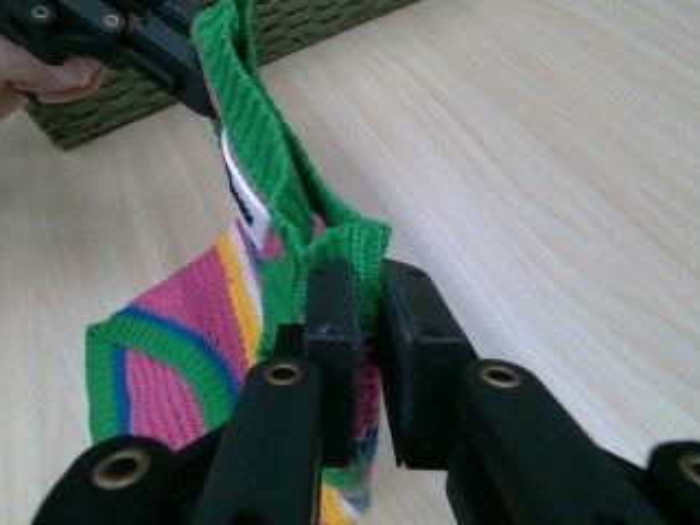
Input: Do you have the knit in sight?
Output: Yes.
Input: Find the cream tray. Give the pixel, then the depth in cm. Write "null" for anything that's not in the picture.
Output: null
